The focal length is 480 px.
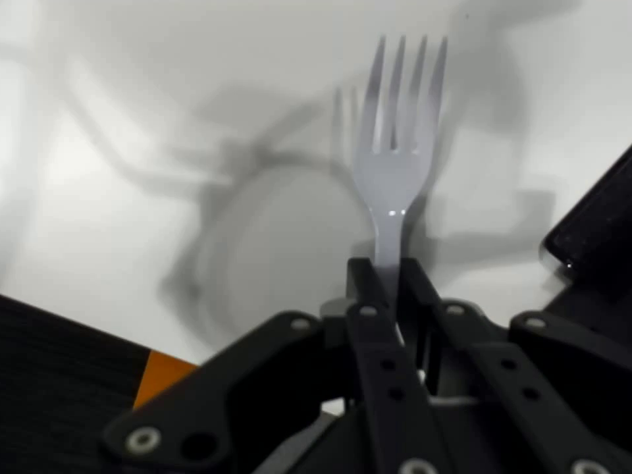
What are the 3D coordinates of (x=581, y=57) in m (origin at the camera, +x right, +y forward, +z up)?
(0.091, 0.171, 0.062)

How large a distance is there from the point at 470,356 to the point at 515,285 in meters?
0.111

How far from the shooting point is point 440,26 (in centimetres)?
16.4

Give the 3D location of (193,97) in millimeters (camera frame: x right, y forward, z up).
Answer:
(-43, 166, 48)

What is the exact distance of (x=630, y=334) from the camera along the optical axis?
0.546ft

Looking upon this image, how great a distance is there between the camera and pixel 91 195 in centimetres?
17.5

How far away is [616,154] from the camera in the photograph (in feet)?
0.605

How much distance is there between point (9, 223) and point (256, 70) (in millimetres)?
109

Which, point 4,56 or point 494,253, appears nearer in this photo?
point 4,56

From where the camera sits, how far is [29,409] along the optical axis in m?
0.950

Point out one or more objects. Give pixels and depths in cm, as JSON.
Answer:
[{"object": "pale plastic fork", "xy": [393, 171], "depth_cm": 17.2}]

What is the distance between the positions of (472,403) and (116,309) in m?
0.146

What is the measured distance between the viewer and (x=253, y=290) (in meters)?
0.194

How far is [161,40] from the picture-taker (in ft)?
0.521

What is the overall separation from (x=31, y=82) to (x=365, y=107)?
0.375 feet

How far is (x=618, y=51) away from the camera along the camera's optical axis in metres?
0.171

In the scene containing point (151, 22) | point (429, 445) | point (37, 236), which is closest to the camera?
point (429, 445)

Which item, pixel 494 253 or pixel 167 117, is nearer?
pixel 167 117
